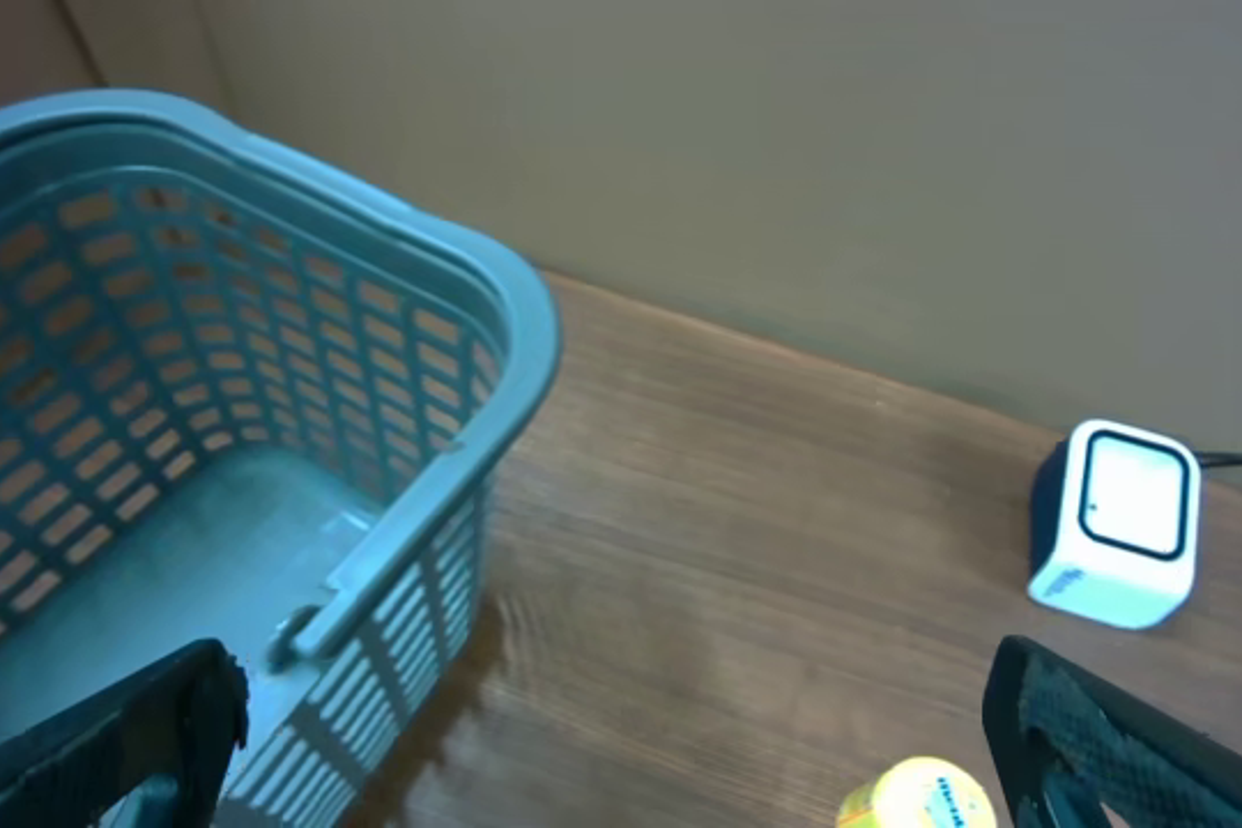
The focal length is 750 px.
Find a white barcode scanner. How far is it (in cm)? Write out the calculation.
Location: (1116, 484)
Endpoints: (1106, 625), (1121, 425)
Apparent size = √((1121 - 1106)² + (625 - 425)²) = 201 px
True size ≈ 14.3 cm
Distance from the camera = focal length × true size / apparent size = 750 × 14.3 / 201 = 53.4 cm
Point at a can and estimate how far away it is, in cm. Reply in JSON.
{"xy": [923, 794], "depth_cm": 37.7}
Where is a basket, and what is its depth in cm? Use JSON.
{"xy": [217, 359], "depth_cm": 46.3}
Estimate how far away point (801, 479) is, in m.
0.597
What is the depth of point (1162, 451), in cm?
52.4
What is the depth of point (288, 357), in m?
0.441
